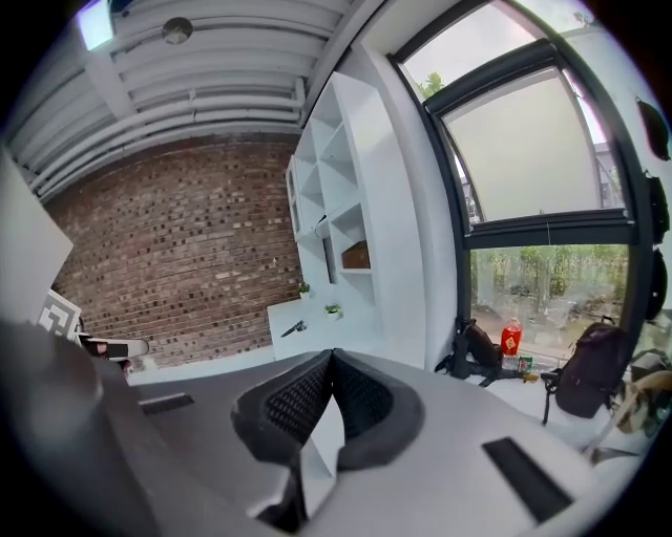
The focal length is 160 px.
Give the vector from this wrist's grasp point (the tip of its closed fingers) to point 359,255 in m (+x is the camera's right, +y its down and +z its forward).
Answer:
(0.098, -0.113, 0.490)

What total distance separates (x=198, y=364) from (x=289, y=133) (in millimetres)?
2491

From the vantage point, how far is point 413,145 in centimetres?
57.7

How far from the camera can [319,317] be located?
85.0 centimetres

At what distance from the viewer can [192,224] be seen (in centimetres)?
104.8

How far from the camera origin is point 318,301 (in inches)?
46.46

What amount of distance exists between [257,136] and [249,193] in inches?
26.48

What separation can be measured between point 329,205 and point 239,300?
1118 mm

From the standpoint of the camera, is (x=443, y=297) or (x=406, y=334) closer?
(x=406, y=334)

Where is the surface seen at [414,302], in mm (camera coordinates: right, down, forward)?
(304, 122, 572)

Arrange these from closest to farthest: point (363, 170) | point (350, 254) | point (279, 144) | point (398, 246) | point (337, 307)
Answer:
point (363, 170) → point (398, 246) → point (350, 254) → point (337, 307) → point (279, 144)

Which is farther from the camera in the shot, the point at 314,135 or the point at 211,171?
the point at 211,171

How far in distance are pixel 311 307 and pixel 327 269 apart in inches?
19.54

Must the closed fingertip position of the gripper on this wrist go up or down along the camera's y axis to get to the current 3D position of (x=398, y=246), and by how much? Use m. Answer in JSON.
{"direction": "up", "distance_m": 0.138}

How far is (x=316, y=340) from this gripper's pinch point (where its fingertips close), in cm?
55.4

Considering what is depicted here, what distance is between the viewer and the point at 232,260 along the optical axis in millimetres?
1220

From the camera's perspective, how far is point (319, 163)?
70.0cm

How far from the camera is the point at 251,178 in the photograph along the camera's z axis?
1.255m

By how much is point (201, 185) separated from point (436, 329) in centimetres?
200.6

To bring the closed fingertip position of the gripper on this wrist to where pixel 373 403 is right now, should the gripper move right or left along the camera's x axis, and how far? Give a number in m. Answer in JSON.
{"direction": "right", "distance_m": 0.026}

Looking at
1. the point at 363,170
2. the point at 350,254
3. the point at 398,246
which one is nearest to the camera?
the point at 363,170

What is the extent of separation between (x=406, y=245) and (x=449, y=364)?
68.1 cm

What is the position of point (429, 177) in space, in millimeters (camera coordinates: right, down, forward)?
(451, -449, 630)

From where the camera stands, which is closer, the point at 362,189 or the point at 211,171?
the point at 362,189

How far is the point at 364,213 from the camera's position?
19.24 inches

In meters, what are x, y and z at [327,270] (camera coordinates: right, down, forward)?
(-0.080, -0.011, 1.459)

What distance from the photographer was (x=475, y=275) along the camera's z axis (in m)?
0.734
